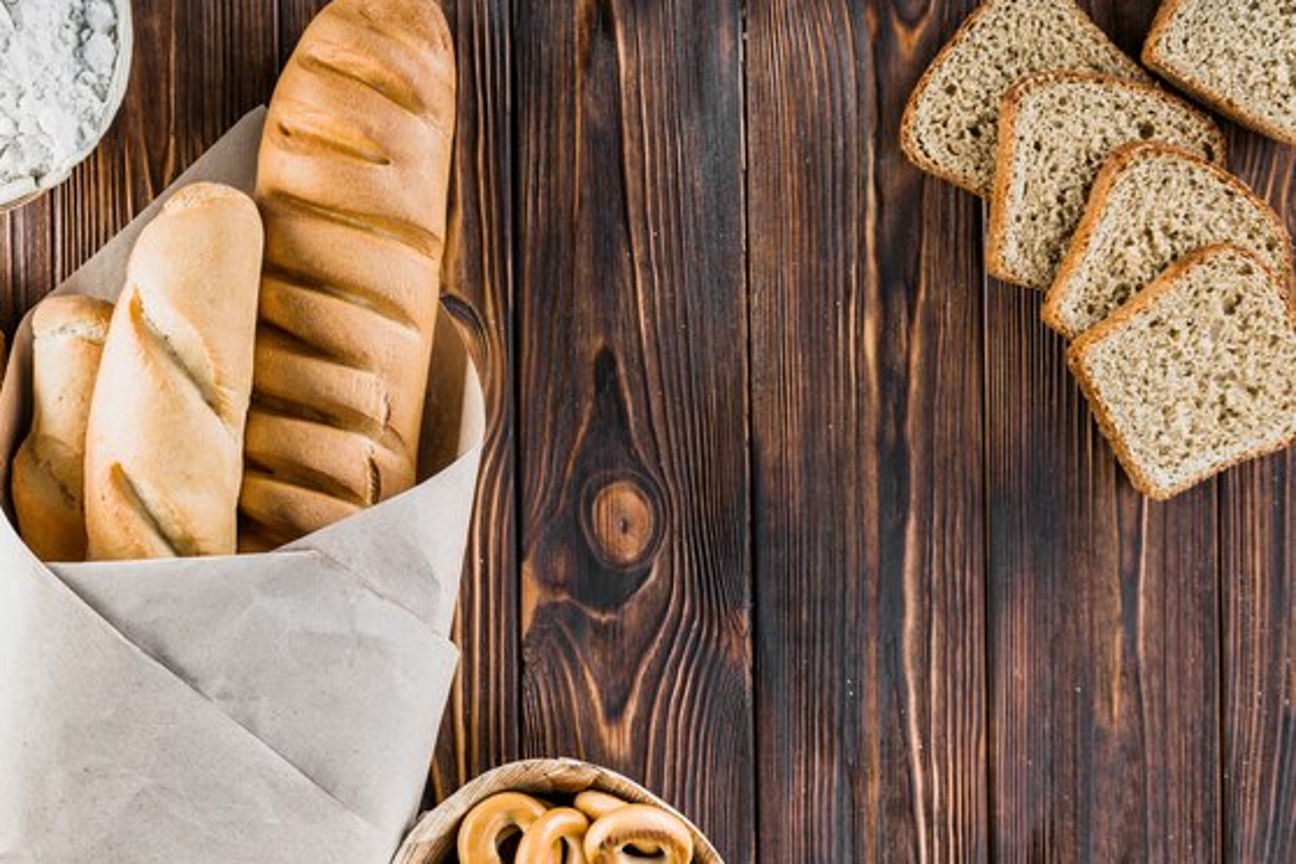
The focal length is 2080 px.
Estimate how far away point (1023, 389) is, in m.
1.147
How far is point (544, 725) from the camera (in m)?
1.133
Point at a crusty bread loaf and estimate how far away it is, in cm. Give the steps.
Position in the image: (177, 384)
Opposite edges: (145, 556), (210, 184)
Span in the image = √((210 − 145)² + (556 − 184)²) = 378 px
Actual span ≈ 18.0 cm
Depth = focal length × actual span / span in the image = 2080 × 18.0 / 378 = 99.0 cm
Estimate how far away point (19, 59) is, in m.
1.023
